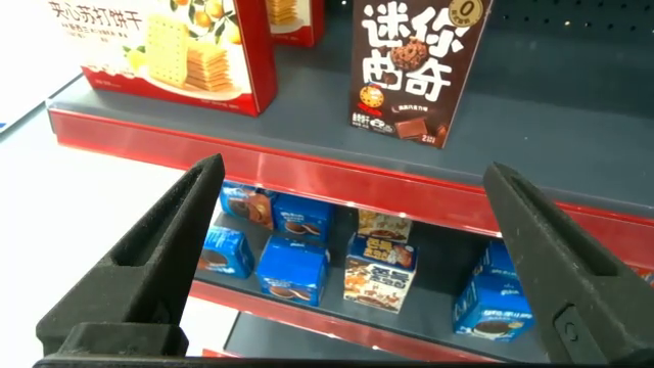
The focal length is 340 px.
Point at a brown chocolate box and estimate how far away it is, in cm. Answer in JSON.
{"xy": [416, 36], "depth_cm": 22.6}
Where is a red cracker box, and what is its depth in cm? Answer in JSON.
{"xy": [171, 50], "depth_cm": 28.3}
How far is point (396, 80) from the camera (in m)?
0.25
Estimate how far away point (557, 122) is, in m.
0.31
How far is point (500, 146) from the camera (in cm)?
29.1
